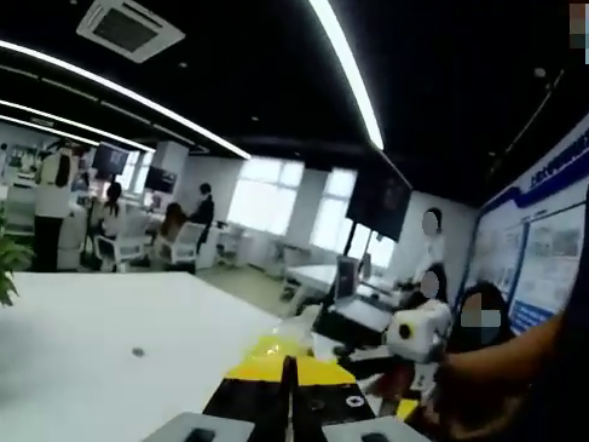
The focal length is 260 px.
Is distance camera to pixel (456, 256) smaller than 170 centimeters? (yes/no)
No.

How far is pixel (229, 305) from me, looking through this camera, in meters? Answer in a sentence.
The depth of pixel (229, 305) is 1.092 meters.

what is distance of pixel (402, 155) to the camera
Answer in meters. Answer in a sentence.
Seen from the camera, pixel (402, 155) lies at a depth of 3.826 meters.

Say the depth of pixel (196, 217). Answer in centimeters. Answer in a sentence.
Pixel (196, 217) is at a depth of 334.8 centimeters.

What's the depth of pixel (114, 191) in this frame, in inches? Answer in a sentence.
Pixel (114, 191) appears at a camera distance of 91.9 inches.

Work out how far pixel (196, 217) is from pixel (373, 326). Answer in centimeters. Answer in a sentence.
The vector from pixel (196, 217) to pixel (373, 326) has a length of 292.9 centimeters.

